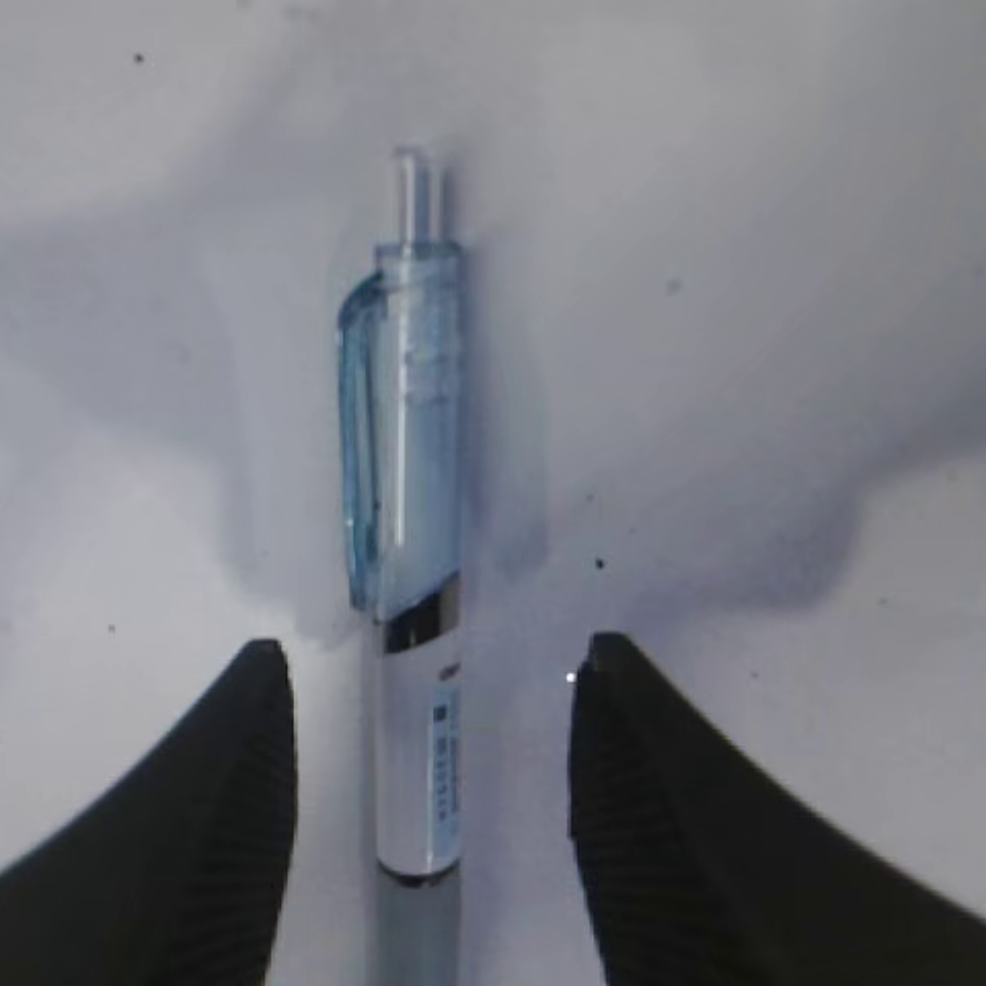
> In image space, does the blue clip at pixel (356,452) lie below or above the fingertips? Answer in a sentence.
In the camera image, the blue clip at pixel (356,452) is above the fingertips.
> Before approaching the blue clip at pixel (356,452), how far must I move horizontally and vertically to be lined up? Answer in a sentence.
Lining up the fingers on the blue clip at pixel (356,452) means moving them 0.9 cm to the left and 2.0 cm up.
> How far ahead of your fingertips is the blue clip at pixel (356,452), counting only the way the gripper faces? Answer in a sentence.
In the gripper's forward direction, the gap from the tips to the blue clip at pixel (356,452) measures 1.8 cm.
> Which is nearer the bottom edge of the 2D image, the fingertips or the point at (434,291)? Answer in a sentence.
The fingertips are closer to the bottom edge than the point at (434,291).
